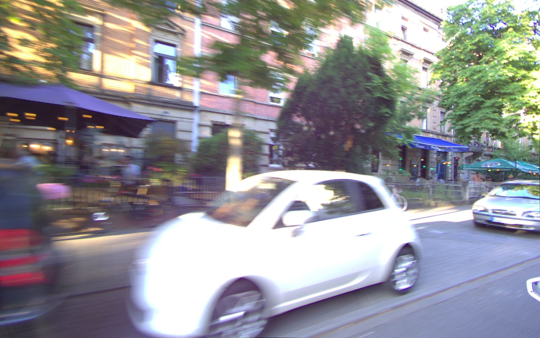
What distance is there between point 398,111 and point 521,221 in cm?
549

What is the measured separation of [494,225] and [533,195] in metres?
1.36

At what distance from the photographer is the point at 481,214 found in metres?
7.72

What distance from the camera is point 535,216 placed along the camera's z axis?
22.8ft

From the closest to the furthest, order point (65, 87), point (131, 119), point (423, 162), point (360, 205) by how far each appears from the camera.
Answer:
1. point (360, 205)
2. point (65, 87)
3. point (131, 119)
4. point (423, 162)

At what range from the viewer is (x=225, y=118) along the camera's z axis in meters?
15.0

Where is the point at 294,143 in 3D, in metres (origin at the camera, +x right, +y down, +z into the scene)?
(0.87, -1.03, 10.91)

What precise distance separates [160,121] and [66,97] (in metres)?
6.41

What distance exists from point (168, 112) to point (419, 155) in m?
21.7

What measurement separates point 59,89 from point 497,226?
43.1 ft

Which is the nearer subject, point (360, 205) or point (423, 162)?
point (360, 205)

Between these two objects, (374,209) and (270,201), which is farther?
(374,209)

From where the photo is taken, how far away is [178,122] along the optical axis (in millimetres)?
13784

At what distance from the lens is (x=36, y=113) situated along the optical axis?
7.93 metres

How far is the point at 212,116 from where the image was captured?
1469 cm

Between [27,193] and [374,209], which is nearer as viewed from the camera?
[27,193]

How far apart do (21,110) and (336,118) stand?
389 inches

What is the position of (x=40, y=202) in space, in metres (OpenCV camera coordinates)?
(-1.90, 0.25, 2.27)

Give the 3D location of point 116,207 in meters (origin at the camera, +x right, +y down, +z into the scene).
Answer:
(-3.64, 0.81, 6.47)

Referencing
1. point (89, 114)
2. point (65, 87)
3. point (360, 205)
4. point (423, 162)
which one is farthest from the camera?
point (423, 162)

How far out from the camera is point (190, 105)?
1393 cm

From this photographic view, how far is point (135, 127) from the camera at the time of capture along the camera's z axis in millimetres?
10423

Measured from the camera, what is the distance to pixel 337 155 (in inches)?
405
